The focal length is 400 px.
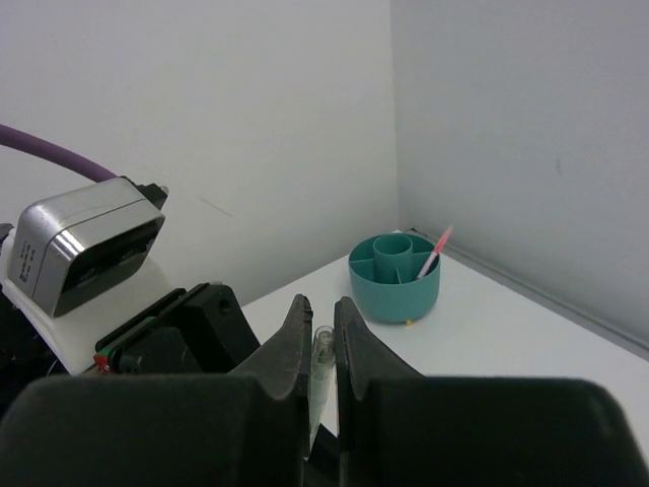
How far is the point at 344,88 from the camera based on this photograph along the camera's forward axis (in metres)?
0.783

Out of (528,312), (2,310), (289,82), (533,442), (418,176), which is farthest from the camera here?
(418,176)

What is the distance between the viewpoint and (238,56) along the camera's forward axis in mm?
652

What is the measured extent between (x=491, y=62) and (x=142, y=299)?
2.190 feet

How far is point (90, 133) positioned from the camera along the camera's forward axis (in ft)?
1.908

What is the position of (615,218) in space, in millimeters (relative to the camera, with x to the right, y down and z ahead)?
(417, -40, 576)

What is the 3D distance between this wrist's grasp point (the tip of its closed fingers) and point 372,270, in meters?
0.511

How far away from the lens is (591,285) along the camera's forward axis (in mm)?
644

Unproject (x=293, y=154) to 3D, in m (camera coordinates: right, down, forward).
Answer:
(-0.070, -0.179, 0.779)

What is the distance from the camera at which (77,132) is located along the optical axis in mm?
572

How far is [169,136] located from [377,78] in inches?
16.97

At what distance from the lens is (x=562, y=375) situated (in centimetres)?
52.9

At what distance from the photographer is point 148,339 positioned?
155mm

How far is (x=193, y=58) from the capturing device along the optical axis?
61.6 cm

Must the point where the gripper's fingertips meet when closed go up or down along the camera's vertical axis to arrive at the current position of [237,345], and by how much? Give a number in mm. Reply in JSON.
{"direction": "down", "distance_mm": 22}

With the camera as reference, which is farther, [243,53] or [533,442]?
[243,53]

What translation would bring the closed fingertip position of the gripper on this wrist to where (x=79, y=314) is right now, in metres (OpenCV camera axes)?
(-0.094, 0.003, 0.003)

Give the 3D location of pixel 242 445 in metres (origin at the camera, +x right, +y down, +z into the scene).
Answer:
(-0.008, 0.018, 0.035)

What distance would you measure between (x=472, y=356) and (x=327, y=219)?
43.5 cm

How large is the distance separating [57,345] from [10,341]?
0.053m

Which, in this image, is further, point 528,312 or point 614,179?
point 528,312

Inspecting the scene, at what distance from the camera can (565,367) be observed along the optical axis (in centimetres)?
54.0

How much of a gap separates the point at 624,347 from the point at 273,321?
538mm

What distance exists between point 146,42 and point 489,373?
68.0 cm

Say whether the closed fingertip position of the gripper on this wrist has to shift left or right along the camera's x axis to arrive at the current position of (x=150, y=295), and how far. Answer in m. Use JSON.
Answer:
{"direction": "left", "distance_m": 0.078}

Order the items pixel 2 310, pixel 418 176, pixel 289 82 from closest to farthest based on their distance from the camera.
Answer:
pixel 2 310
pixel 289 82
pixel 418 176

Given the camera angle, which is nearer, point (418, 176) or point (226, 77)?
point (226, 77)
